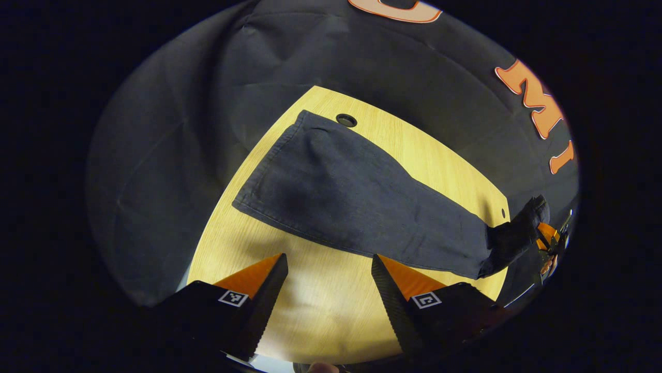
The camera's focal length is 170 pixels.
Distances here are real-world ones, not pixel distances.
dist the spot at pixel (236,79) to the spot at pixel (323,164)?
19.3 inches
depth of the spot at pixel (323,164)
9.9 inches
Distance of the spot at pixel (408,89) relative to the spot at pixel (391,75)?
2.7 inches
How far away from the viewer does the spot at pixel (236,79) sit?
14.4 inches
Measure how far the spot at pixel (300,148) and the spot at pixel (425,137) are from each other.
15.4 inches
How far is the spot at pixel (398,157) from where the picture was taken?
12.9 inches
Which would the camera see as farther away: the spot at pixel (408,89) or the spot at pixel (425,137)?
the spot at pixel (425,137)
What's the distance to the spot at pixel (391,75) from the camera position?
13.3 inches
